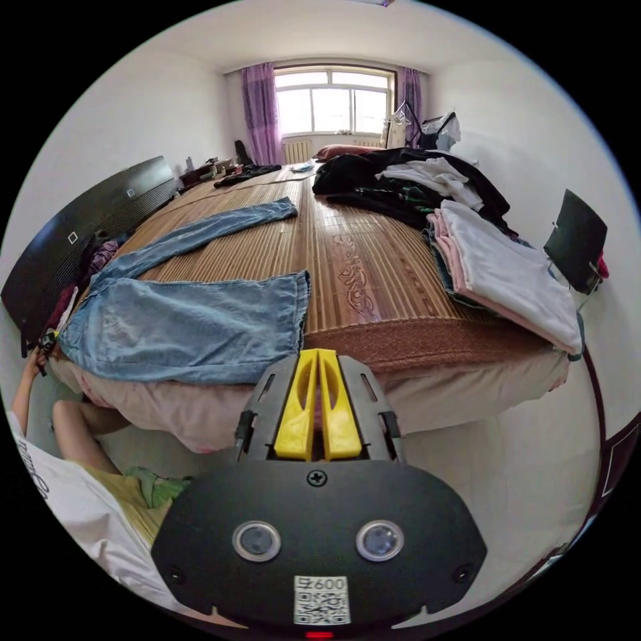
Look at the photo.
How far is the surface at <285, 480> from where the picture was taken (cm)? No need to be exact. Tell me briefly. The camera is 4 cm from the surface at <285, 480>.
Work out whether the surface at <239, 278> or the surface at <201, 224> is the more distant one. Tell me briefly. The surface at <201, 224> is the farther one.
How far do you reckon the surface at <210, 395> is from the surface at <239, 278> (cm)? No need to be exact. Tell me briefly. ~22 cm
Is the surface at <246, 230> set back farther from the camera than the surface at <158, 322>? Yes.
